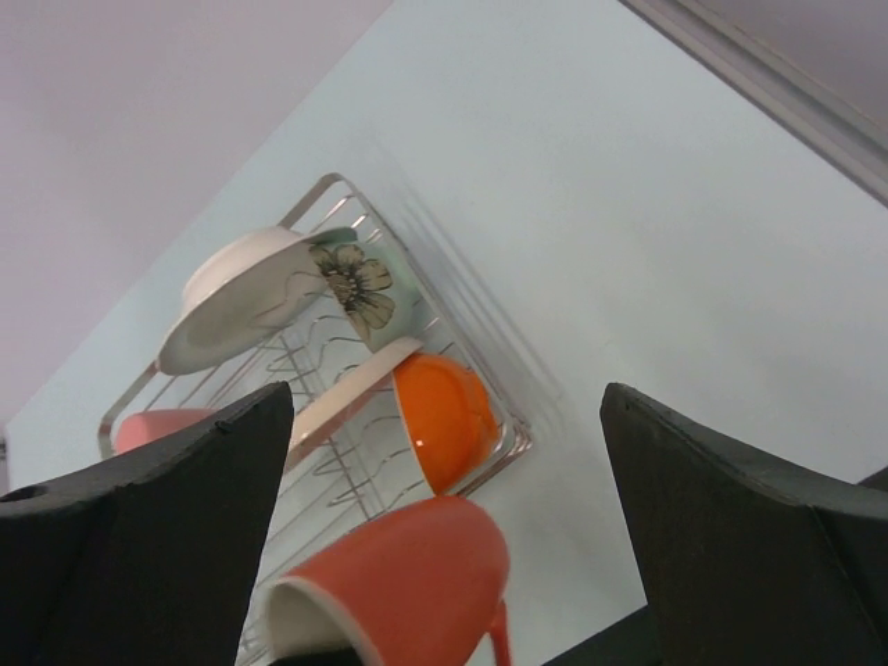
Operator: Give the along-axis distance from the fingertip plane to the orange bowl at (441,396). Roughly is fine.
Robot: About 12 centimeters, forward only.
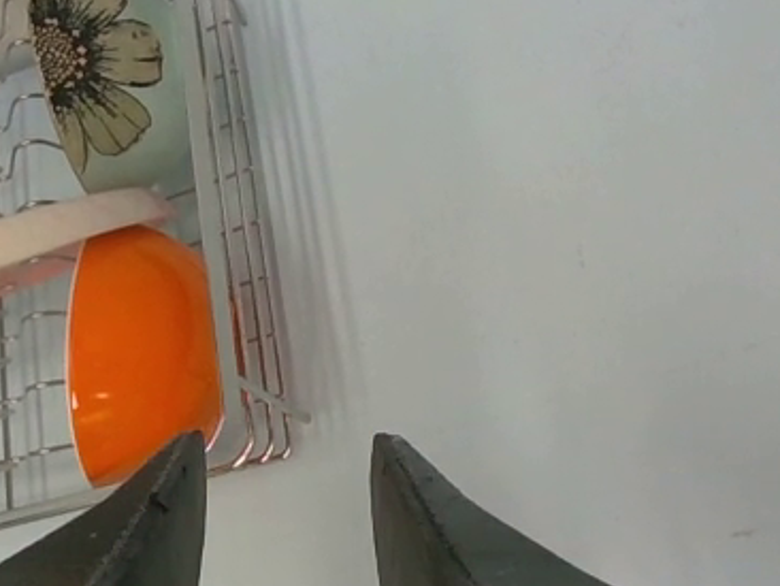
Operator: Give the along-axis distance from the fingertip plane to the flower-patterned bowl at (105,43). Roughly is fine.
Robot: About 23 centimeters, forward only.
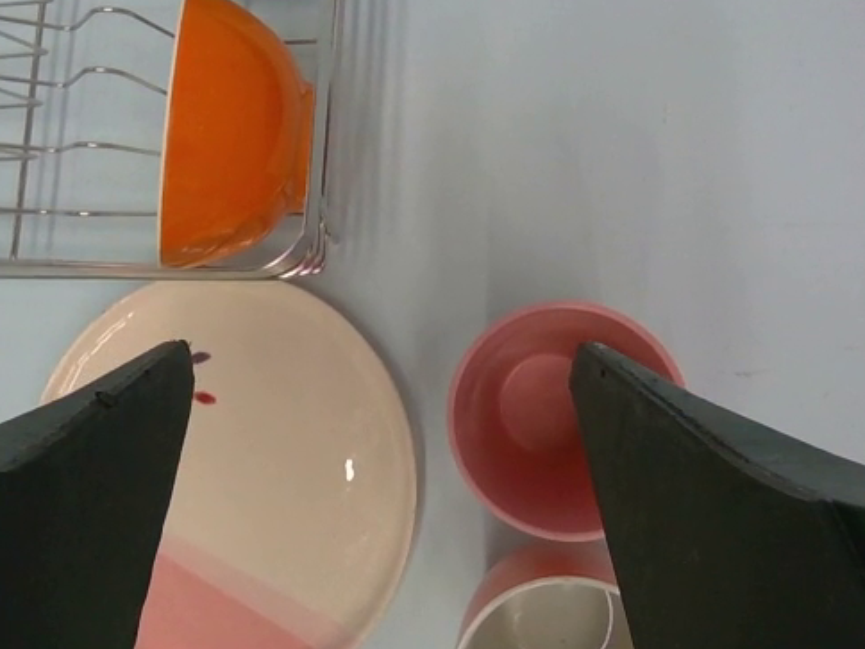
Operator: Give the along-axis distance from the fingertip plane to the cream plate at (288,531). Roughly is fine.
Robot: About 4 centimeters, forward only.
